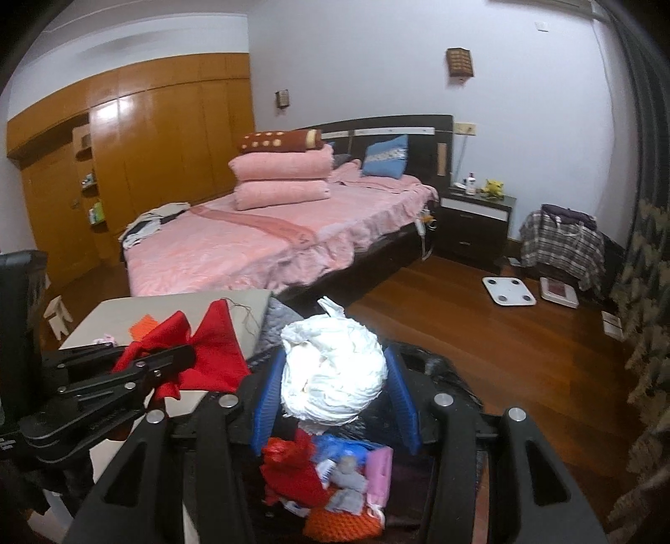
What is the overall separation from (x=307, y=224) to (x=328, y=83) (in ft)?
6.64

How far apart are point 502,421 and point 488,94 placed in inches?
81.59

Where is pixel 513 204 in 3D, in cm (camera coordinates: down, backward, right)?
(-51.0, -126.7, 110.9)

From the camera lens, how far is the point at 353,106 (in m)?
2.01

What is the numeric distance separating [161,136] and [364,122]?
8.021 ft

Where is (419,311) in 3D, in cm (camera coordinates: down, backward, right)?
(12.9, -122.9, 41.7)

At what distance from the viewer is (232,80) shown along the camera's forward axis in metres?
2.52

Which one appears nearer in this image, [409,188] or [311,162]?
[311,162]

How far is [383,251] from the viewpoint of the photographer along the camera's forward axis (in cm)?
136.2

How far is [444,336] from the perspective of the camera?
106.2 centimetres

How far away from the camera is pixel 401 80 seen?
1572 mm

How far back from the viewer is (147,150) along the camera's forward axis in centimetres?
216.7

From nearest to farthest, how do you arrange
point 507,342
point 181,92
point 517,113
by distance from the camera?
1. point 507,342
2. point 517,113
3. point 181,92

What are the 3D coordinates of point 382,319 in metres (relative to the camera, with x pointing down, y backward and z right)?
(0.161, -1.202, 0.225)

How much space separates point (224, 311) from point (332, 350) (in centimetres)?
10.1

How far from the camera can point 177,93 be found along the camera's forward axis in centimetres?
209.3

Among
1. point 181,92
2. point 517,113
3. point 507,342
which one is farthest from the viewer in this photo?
point 181,92

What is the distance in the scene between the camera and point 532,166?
4.033ft

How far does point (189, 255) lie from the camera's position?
912mm

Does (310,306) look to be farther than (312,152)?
No

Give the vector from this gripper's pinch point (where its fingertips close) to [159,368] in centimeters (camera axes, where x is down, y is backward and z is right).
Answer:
(1.9, -0.5, -11.7)

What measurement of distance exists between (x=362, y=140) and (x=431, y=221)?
3.496 feet

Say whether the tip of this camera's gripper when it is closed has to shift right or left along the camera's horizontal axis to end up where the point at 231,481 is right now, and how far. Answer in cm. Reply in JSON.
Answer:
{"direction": "left", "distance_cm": 2.6}

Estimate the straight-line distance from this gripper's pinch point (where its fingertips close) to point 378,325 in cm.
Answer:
107.2

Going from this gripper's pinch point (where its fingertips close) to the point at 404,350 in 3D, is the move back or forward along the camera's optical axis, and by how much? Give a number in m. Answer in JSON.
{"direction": "forward", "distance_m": 0.195}

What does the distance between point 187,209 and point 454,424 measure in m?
2.27
